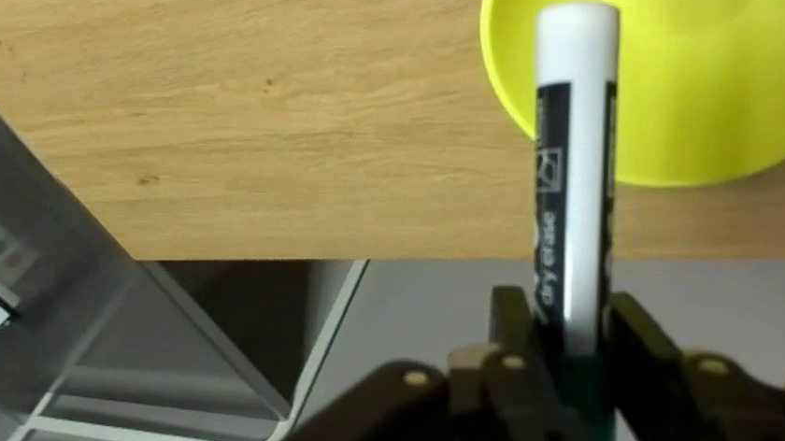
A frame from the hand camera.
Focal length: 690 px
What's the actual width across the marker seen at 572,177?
1.6 cm
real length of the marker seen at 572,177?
8.4 cm
